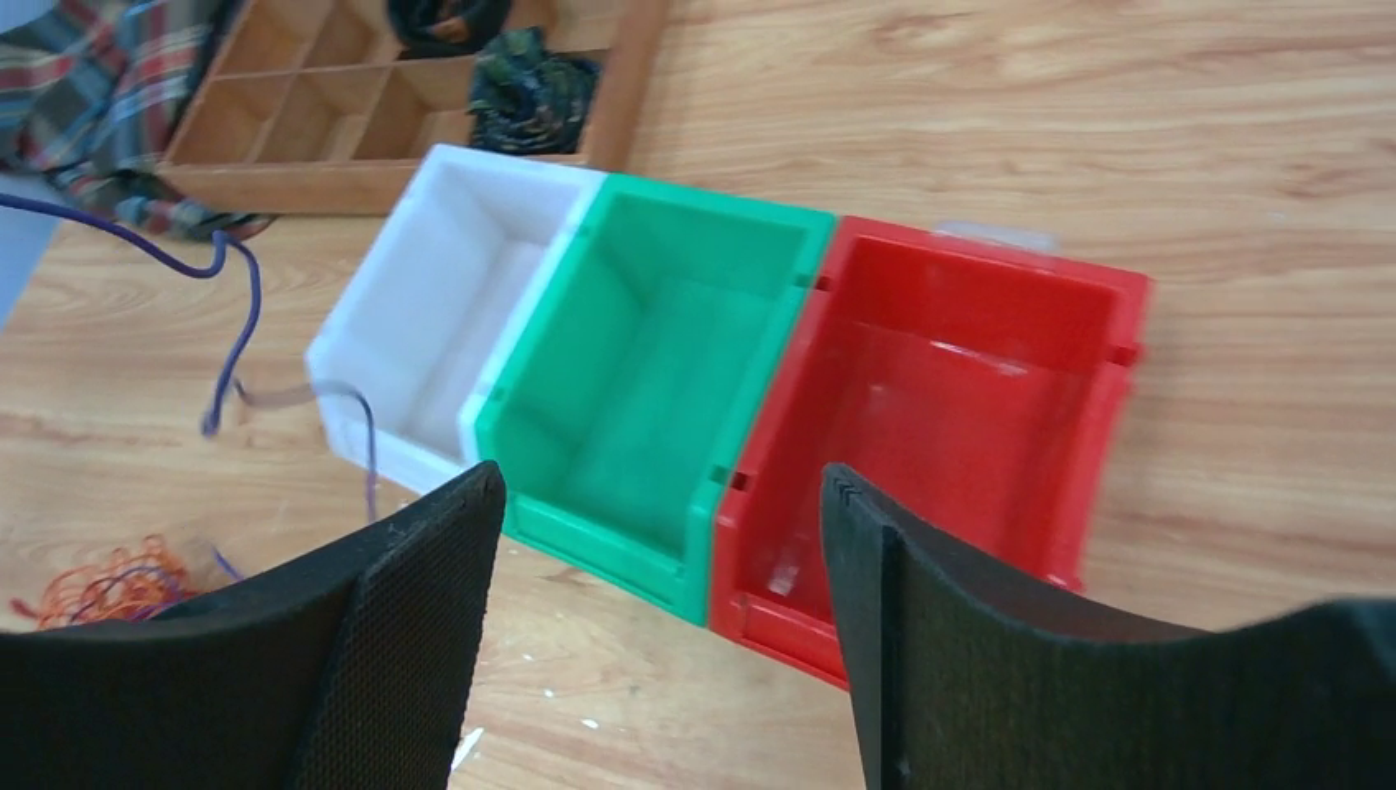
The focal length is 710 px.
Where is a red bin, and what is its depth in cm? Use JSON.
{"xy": [952, 382], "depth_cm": 33.6}
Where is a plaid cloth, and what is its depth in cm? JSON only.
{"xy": [104, 65], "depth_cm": 59.0}
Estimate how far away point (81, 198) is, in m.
0.593
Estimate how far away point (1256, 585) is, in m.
0.272
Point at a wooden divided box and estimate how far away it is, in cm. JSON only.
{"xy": [316, 116], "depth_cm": 53.2}
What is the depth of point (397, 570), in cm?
9.3
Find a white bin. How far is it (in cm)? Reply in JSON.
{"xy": [428, 316], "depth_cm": 42.1}
